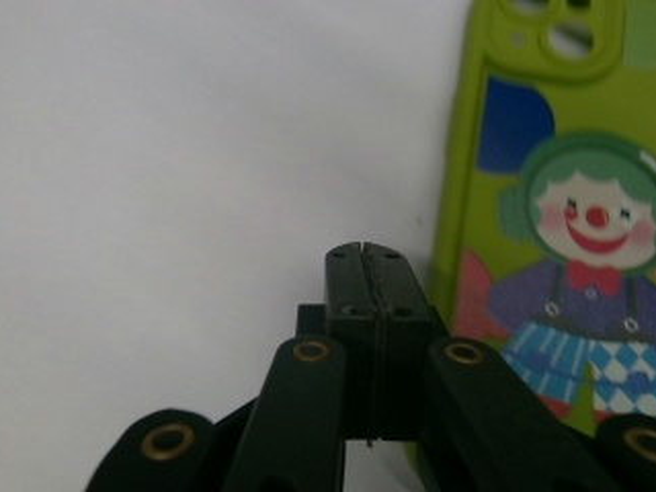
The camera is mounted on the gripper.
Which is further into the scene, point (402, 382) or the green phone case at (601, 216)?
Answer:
green phone case at (601, 216)
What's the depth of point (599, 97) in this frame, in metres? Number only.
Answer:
0.125
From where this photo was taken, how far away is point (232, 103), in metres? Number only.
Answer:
0.141
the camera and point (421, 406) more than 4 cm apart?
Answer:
yes
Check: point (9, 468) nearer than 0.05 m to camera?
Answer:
no
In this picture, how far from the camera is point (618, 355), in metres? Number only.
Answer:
0.109
